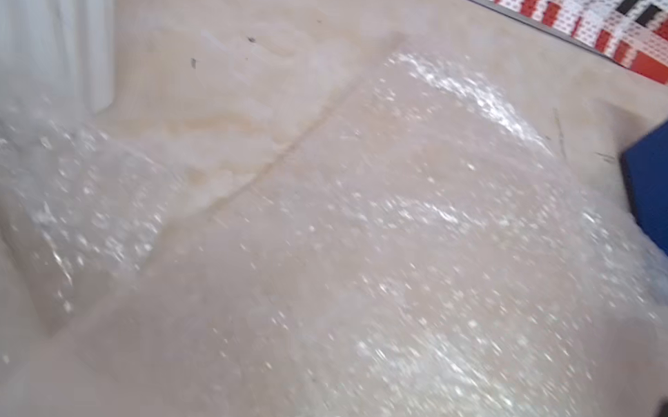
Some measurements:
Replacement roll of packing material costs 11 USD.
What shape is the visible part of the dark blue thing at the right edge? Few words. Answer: angular, with straight edges
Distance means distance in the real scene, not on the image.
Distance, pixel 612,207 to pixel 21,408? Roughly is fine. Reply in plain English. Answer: About 44cm.
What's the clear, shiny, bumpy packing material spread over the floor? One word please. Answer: bubblewrap
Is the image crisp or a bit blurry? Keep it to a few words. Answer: a bit blurry
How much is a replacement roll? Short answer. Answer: 11 USD
